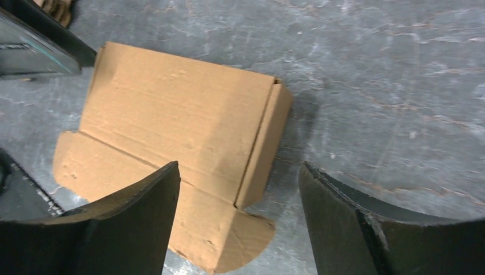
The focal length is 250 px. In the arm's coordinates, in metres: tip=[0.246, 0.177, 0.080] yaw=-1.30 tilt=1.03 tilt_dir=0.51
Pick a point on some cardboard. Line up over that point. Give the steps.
Cardboard: pixel (175, 108)
Spot straight below the gripper: (250, 165)
Offset right in the picture ≈ -0.060 m
Offset up in the picture ≈ 0.044 m
Picture right, in the arm's axes = (cos(yaw), sin(yaw)) = (cos(-1.30), sin(-1.30)) = (0.267, -0.964)
Picture up, in the arm's axes = (-sin(yaw), cos(yaw)) = (0.964, 0.267)
Move = offset right × picture right + offset up × picture up = -0.060 × (0.267, -0.964) + 0.044 × (0.964, 0.267) = (0.026, 0.070) m
New position = tip + move = (0.246, 0.177) + (0.026, 0.070) = (0.272, 0.247) m
Distance to move = √(0.026² + 0.070²) = 0.075 m
Already lined up (within 0.02 m)? 0.075 ≥ 0.02, so no
